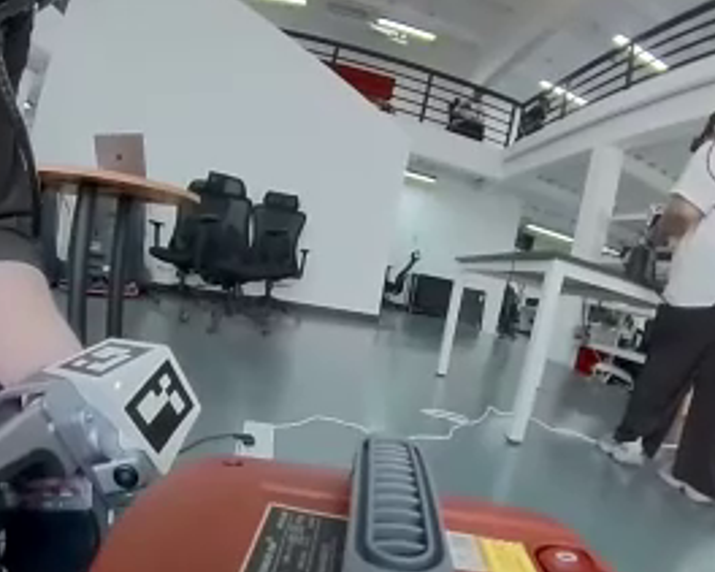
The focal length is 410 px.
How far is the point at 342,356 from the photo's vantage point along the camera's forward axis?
2539mm

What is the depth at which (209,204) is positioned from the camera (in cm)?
330.6

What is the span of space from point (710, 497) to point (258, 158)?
171.92 inches

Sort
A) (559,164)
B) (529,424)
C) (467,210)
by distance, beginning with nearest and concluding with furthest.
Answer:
(529,424) → (559,164) → (467,210)

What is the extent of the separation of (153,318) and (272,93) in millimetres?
2509

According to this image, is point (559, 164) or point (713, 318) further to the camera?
point (559, 164)

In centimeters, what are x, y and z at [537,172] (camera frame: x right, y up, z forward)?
(231.9, 160.7, 516.7)

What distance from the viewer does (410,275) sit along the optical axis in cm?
707.1

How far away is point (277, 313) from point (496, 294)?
469.9cm

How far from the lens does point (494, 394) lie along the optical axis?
2131mm

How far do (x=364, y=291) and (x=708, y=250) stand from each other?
11.821ft

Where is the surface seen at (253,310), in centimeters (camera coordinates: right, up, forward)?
(-93.9, -20.2, 375.8)

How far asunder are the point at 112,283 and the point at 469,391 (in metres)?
1.889

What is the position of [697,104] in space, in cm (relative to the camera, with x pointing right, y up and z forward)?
(247.4, 157.1, 245.8)

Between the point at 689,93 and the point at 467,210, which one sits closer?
the point at 689,93

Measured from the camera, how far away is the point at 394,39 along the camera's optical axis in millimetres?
8220

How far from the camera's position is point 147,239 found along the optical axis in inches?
158.97

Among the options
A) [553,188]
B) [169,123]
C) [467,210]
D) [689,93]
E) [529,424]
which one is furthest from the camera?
[467,210]

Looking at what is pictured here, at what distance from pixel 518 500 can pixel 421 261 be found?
622.5 cm

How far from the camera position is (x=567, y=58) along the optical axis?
6.745m

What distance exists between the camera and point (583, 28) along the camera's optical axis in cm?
580.1

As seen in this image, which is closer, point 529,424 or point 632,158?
point 529,424

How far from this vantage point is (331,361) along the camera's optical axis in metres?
2.350
